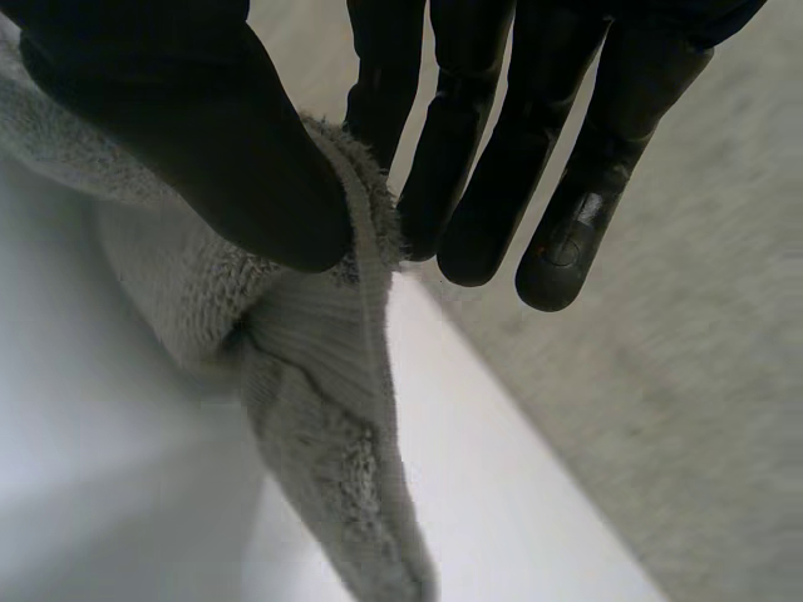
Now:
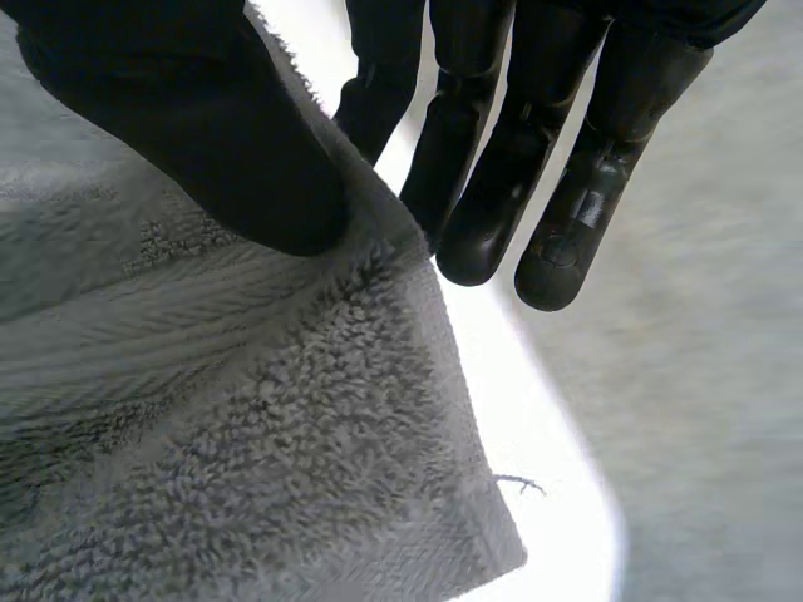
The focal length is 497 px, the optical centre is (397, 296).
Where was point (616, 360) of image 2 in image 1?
[629, 463]
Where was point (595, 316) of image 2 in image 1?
[600, 424]
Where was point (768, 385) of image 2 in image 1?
[770, 466]
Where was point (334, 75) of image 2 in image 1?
hidden
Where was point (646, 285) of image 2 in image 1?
[639, 389]
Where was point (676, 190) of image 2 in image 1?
[644, 305]
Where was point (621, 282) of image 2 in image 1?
[616, 390]
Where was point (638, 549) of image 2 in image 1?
out of view
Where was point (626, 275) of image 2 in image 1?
[619, 382]
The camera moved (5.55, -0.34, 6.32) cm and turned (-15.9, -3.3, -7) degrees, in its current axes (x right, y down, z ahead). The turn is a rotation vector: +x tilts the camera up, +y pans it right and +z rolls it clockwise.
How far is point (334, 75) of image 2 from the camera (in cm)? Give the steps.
Match in image 1: hidden, so can't triangulate
Estimated depth ~ 54.5 cm
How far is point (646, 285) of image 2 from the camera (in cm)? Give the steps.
Match in image 1: (639, 389)
Lens distortion: small
Corrected for the turn = (639, 389) rotated by (15.9, 3.3, 7) degrees = (665, 282)
Parallax in x = 665 - 646 = 19 px
Pixels from centre = 665 - 397 = 268 px
Depth = (focal length * move right - pixels from centre * move ahead) / parallax = (497 * 5.55 - 268 * 6.32) / 19 = (2758.35 - 1693.76) / 19 = 1064.59 / 19 = 56.0 cm
